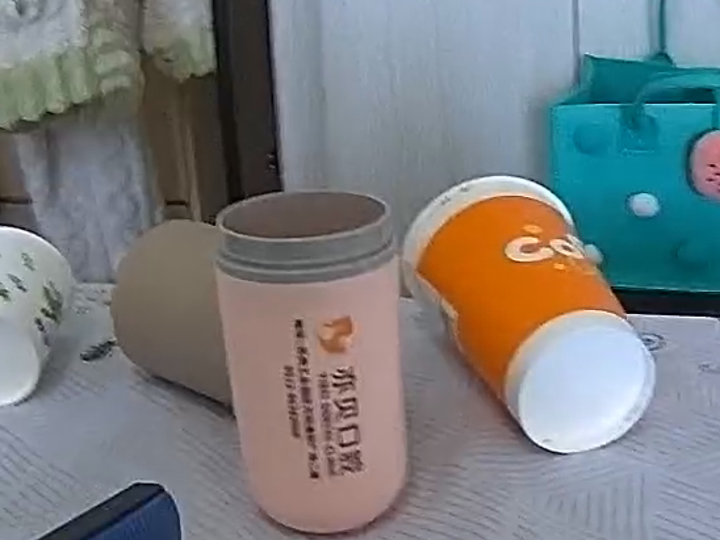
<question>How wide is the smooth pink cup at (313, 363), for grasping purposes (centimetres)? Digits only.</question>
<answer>6.0</answer>
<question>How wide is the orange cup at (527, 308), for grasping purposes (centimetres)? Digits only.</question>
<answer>7.2</answer>
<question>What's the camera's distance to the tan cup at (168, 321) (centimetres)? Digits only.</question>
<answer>41.6</answer>
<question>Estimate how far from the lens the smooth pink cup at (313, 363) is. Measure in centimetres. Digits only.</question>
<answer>31.4</answer>
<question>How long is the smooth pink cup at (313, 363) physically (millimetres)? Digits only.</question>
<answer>124</answer>
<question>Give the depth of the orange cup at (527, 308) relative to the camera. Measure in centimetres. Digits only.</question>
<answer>40.1</answer>
